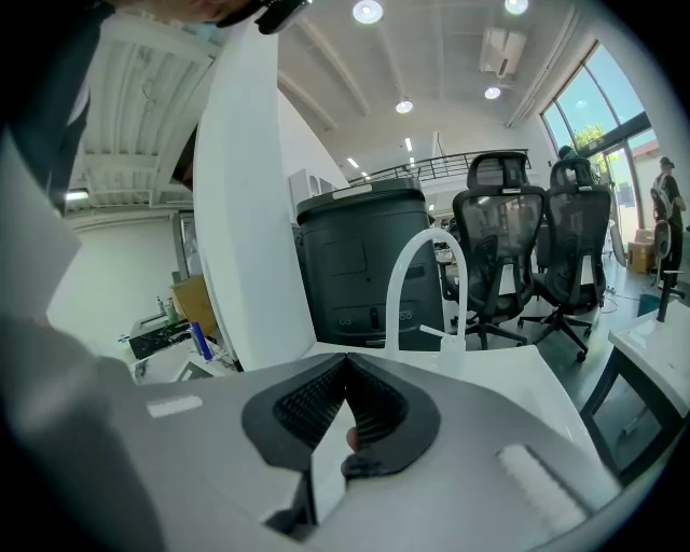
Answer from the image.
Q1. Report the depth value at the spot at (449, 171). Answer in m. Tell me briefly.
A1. The spot at (449, 171) is at a depth of 4.17 m.

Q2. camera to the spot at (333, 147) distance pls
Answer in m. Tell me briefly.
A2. Seen from the camera, the spot at (333, 147) lies at a depth of 5.16 m.

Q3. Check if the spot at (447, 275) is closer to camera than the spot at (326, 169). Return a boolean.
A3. True

